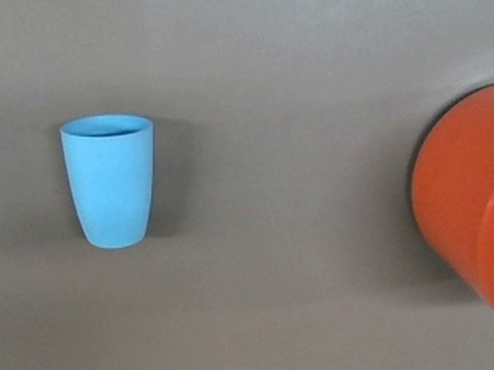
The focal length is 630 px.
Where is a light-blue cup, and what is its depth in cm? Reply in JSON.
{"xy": [107, 147], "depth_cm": 51.3}
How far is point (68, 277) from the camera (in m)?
0.624
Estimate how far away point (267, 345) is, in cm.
64.3
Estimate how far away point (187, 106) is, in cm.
57.0
